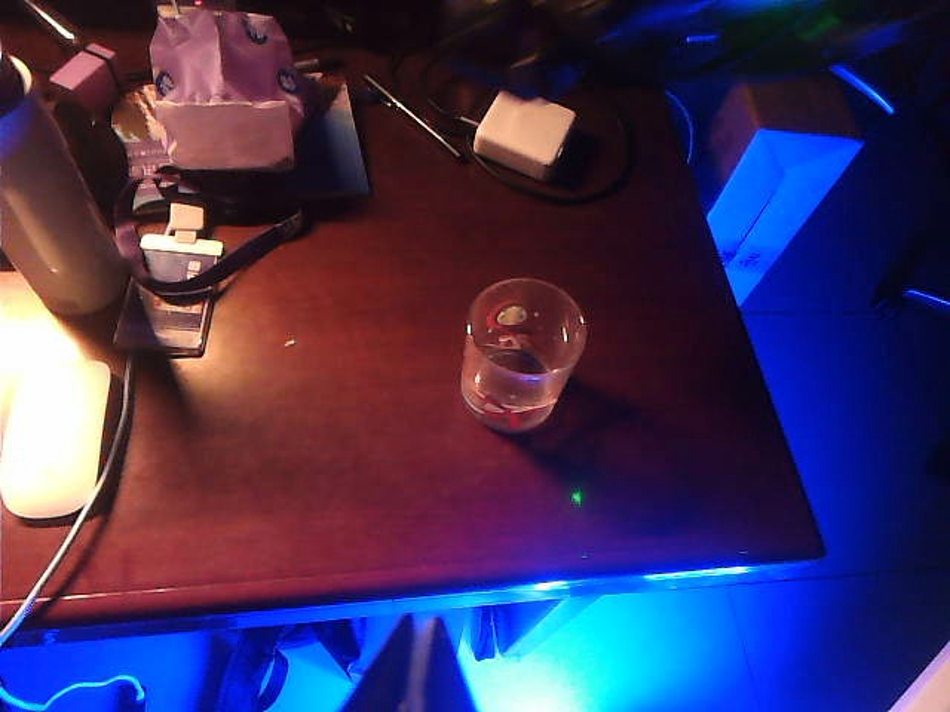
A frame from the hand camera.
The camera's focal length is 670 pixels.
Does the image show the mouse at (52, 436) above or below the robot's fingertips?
Above.

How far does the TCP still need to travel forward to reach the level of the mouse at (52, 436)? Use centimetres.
Roughly 29.6 centimetres.

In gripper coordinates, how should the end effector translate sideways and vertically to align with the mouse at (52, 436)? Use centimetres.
Left 27.9 centimetres / down 18.2 centimetres.

